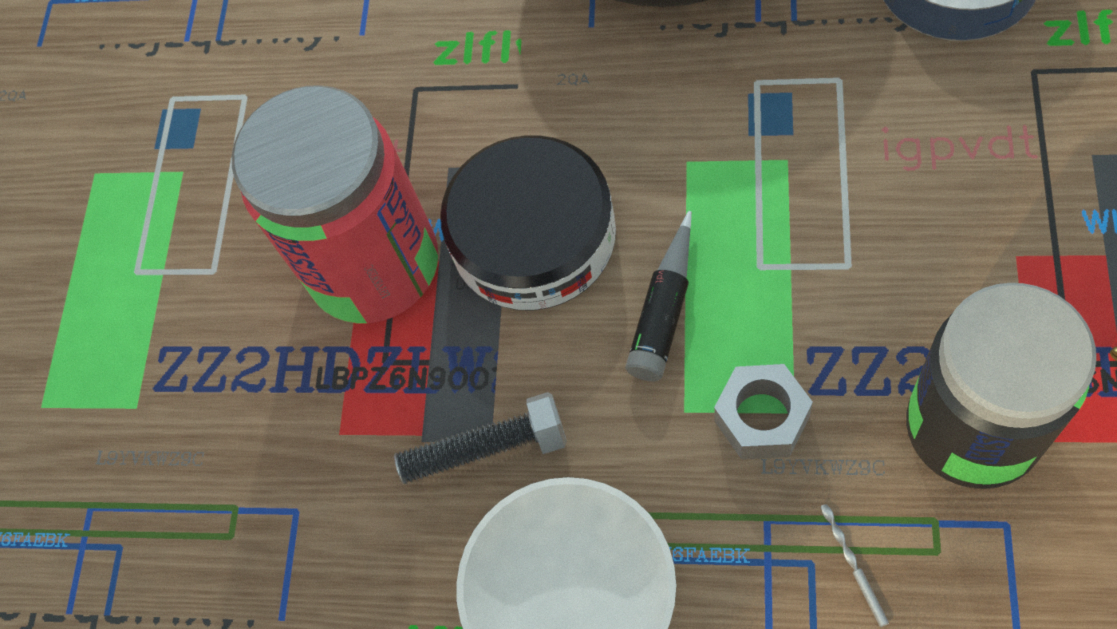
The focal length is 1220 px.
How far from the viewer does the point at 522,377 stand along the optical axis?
1.968ft

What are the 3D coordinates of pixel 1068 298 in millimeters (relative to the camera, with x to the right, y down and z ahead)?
(242, -8, 582)

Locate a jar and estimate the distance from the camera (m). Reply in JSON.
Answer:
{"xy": [336, 203], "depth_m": 0.517}

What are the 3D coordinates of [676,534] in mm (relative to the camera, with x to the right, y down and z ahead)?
(54, 100, 560)

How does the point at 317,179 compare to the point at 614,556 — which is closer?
the point at 317,179

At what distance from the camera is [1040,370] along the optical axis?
469mm

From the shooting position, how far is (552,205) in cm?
59.6

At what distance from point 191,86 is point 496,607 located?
1.151 ft

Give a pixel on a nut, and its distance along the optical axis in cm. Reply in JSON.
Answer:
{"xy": [772, 386], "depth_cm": 56.8}

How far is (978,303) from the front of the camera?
48.3 centimetres

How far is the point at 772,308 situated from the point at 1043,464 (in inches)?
5.59

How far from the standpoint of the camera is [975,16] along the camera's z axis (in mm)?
622

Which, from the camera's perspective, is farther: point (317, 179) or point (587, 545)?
point (587, 545)

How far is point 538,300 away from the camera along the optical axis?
0.599 metres

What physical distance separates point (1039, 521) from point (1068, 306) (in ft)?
0.379

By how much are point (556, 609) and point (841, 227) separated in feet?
0.768

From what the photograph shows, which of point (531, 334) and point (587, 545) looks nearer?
point (587, 545)

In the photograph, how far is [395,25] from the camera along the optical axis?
2.282ft

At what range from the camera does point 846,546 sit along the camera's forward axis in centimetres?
54.5
